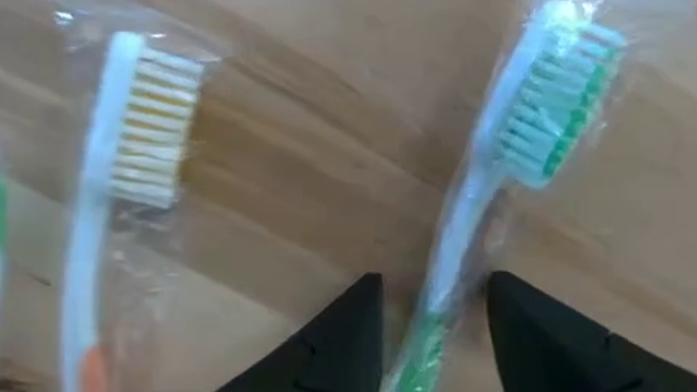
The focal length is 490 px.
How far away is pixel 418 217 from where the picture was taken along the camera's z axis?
4.06 inches

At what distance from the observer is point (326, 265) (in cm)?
10.8

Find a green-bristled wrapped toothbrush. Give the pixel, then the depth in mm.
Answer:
(467, 203), 100 mm

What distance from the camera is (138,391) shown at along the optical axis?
0.12 meters

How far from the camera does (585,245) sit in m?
0.10

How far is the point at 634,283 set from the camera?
0.10 meters

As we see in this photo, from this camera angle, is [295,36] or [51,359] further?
[51,359]

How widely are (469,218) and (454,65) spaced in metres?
0.03

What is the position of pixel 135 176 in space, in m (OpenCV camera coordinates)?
(-0.042, -0.004, 0.102)

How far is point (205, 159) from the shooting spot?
10.2cm

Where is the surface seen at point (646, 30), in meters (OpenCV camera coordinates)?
(0.057, -0.032, 0.089)

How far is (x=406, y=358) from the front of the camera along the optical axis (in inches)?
4.44

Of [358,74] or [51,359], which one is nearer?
[358,74]

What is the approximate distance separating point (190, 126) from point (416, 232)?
0.05 metres

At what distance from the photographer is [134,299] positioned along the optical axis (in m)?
0.11

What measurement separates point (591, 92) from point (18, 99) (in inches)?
4.19
